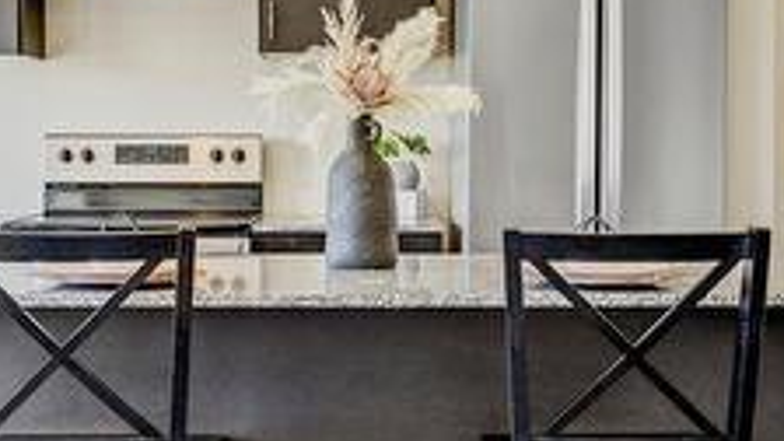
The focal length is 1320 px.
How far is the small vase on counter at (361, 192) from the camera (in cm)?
272.1
